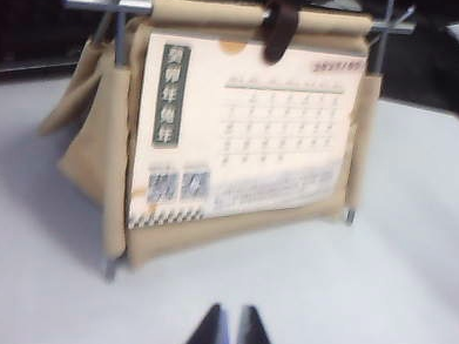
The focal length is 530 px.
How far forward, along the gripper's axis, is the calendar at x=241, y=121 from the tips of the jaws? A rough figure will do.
Approx. 0.22 m
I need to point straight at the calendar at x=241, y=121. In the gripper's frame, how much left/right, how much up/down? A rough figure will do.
Left 0.02 m and down 0.09 m
